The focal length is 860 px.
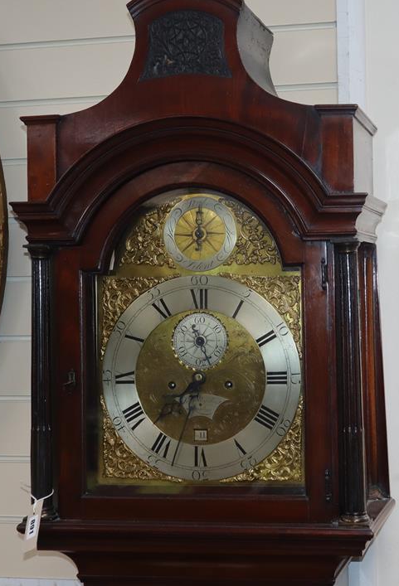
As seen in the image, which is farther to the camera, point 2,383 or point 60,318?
point 2,383

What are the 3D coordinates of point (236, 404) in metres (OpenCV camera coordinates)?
(0.06, 0.17, 1.30)

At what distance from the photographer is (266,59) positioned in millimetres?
1463

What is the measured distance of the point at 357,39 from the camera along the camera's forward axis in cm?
159

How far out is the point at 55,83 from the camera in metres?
1.70

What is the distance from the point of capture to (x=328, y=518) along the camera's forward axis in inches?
49.8

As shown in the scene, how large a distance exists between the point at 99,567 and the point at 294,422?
395 mm

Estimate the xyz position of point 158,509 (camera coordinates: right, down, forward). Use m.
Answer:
(-0.06, 0.33, 1.31)

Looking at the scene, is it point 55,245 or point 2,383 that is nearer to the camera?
point 55,245

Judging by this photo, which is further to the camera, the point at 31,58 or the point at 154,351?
the point at 31,58

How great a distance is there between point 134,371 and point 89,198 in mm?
276

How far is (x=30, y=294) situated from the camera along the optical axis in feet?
5.62

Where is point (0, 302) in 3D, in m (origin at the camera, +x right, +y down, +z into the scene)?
(-0.39, 0.02, 1.70)

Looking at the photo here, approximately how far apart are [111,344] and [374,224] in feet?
1.63

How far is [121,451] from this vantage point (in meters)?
1.34

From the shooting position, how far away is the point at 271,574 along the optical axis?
132cm

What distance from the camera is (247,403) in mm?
1303

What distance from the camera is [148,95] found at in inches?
51.4

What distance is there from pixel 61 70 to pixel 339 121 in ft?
2.23

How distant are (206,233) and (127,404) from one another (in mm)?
290

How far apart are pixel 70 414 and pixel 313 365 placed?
38 cm
